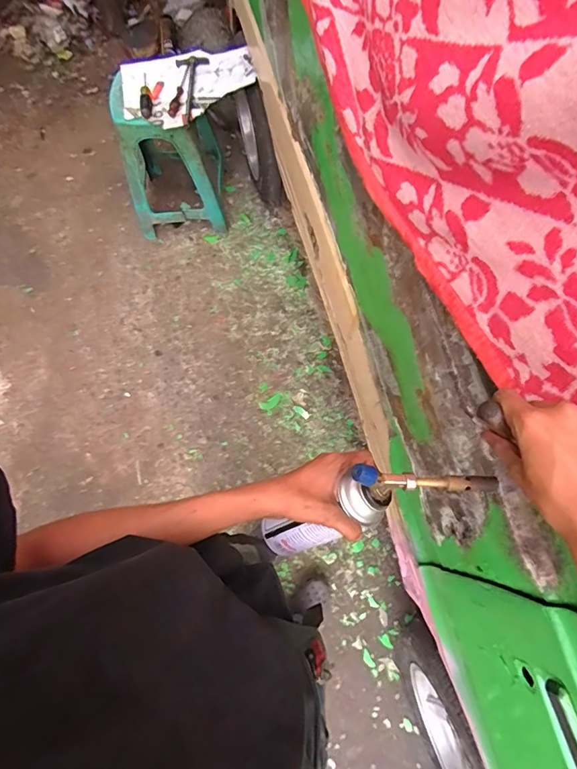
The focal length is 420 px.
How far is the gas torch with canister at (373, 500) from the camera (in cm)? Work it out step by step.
Edge pixels: (268, 548), (495, 476)
Actual span ≈ 26.3 cm
Apparent span = √((495 - 268)² + (548 - 476)²) = 238 px
Distance from the camera = focal length · actual span / apparent span = 420 · 26.3 / 238 = 46.4 cm
